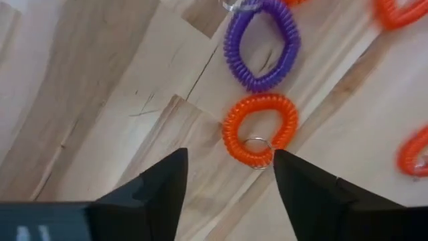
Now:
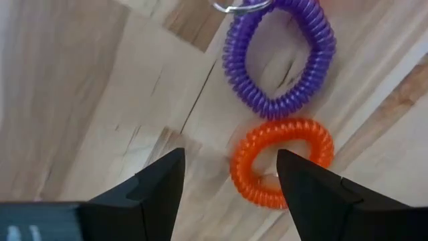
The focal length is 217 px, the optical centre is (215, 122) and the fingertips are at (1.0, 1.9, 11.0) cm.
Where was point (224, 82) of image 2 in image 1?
[223, 61]
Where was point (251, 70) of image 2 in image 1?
[243, 54]
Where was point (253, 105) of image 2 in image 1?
[242, 80]
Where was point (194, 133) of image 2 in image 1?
[197, 100]
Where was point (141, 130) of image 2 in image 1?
[155, 96]
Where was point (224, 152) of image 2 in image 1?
[218, 117]
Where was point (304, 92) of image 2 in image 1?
[279, 74]
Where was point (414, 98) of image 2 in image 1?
[352, 88]
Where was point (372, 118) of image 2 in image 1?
[326, 100]
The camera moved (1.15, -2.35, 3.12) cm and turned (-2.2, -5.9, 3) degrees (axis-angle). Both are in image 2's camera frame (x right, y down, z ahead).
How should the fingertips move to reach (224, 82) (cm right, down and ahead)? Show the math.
In image 1: (223, 61)
Lens distortion: small
With the camera's turn undone = (223, 61) rotated by (2.2, 5.9, -3) degrees = (242, 50)
Disparity in y = 50 - 82 = -32 px
Pixels from centre = 50 - 122 = -72 px
Depth = (focal length · move down - pixels from centre · move ahead) / disparity = (217 · (-2.35) - (-72) · 3.12) / (-32) = (-509.95 - (-224.64)) / (-32) = -285.31 / (-32) = 8.9 cm
Right of the camera = (x - centre x) · depth / focal length = (224 - 215) · 8.9 / 217 = 0.4 cm
Down from the camera = (y - centre y) · depth / focal length = (82 - 122) · 8.9 / 217 = -1.6 cm
Offset = (right, down, depth) - fingertips = (0.4, -1.6, 8.9) - (1.0, 1.9, 11.0) = (-0.6, -3.5, -2.1) cm
Between the fingers? no
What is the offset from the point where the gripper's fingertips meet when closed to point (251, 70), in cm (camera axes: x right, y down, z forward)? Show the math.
In image 1: (243, 54)
Lens distortion: small
With the camera's turn undone = (243, 54) rotated by (2.2, 5.9, -3) degrees = (263, 41)
Disparity in y = 41 - 70 = -29 px
Pixels from centre = 41 - 122 = -81 px
Depth = (focal length · move down - pixels from centre · move ahead) / disparity = (217 · (-2.35) - (-81) · 3.12) / (-29) = (-509.95 - (-252.72)) / (-29) = -257.23 / (-29) = 8.9 cm
Right of the camera = (x - centre x) · depth / focal length = (251 - 215) · 8.9 / 217 = 1.5 cm
Down from the camera = (y - centre y) · depth / focal length = (70 - 122) · 8.9 / 217 = -2.1 cm
Offset = (right, down, depth) - fingertips = (1.5, -2.1, 8.9) - (1.0, 1.9, 11.0) = (0.5, -4.0, -2.1) cm
Between the fingers? no
